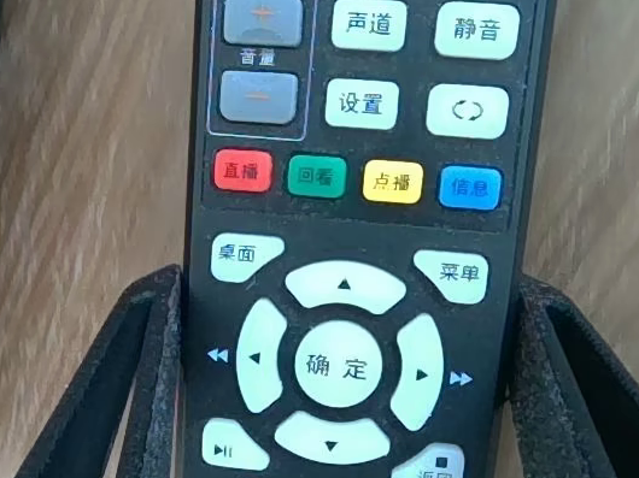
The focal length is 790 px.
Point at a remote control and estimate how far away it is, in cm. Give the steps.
Location: (353, 122)
Endpoints: (186, 296), (511, 313)
Size in pixels = √((511 - 186)² + (313 - 296)²) = 325 px
Physical size ≈ 4.8 cm
Depth = focal length · physical size / size in pixels = 790 · 4.8 / 325 = 11.7 cm
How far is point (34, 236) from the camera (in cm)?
17.4
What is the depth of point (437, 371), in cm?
11.7
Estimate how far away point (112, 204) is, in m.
0.165
